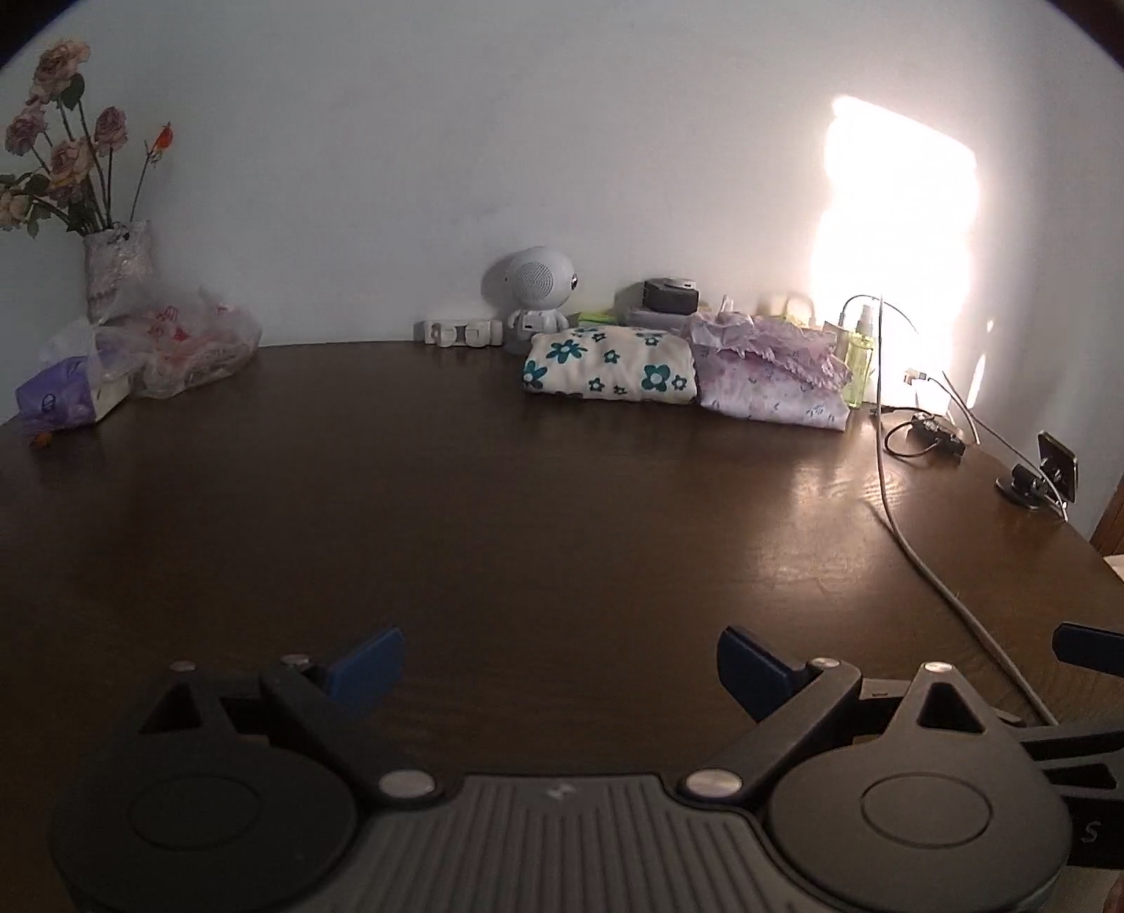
<question>How far is it from the cloth at (x=595, y=362) over to the white round-headed robot speaker at (x=540, y=277) (cm)? Digits only.</question>
<answer>18.4</answer>
